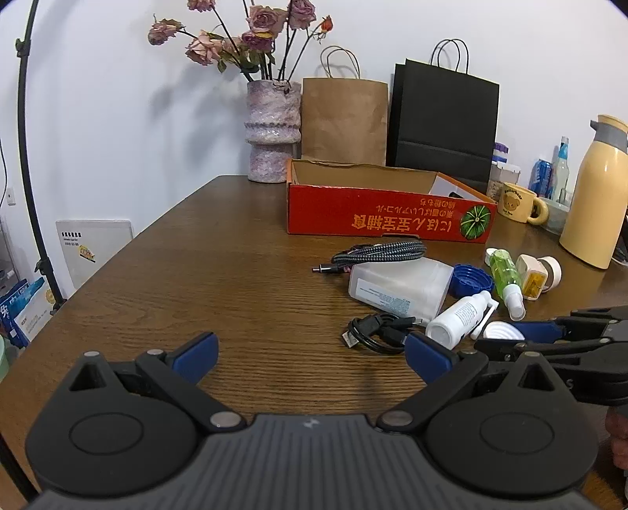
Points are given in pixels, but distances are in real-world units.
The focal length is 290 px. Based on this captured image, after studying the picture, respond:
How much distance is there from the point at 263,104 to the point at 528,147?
786mm

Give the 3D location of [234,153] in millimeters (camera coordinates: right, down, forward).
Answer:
(-212, -296, 745)

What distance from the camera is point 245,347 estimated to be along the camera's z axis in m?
0.212

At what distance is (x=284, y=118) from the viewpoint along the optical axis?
0.589 meters

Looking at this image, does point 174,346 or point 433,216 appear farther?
point 433,216

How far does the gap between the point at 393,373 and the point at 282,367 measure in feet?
0.264

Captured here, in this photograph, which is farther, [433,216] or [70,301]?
[433,216]

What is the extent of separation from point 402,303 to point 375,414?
0.102m

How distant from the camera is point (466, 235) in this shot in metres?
0.420

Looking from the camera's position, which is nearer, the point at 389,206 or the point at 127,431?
the point at 127,431

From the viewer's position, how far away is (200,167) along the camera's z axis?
76.2cm

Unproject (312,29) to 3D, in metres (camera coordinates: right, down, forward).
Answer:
(0.000, -0.590, 0.572)

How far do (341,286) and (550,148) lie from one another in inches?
36.31

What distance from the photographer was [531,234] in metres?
0.513

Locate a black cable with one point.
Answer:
(377, 332)

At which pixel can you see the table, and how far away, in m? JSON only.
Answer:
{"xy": [235, 275], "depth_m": 0.304}

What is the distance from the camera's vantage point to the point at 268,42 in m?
0.450

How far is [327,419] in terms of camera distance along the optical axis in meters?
0.060

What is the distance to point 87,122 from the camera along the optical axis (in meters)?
0.675
